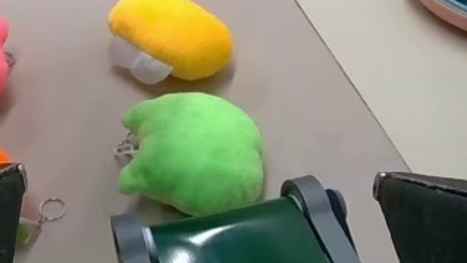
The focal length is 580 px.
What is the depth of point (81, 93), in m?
0.446
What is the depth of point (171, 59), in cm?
43.2
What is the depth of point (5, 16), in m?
0.509
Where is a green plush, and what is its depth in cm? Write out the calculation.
Location: (198, 160)
Endpoints: (137, 154), (260, 154)
Size in pixels = 260 - 137 = 123 px
Physical size ≈ 7.7 cm
Distance from the camera = focal length · physical size / size in pixels = 580 · 7.7 / 123 = 36.3 cm
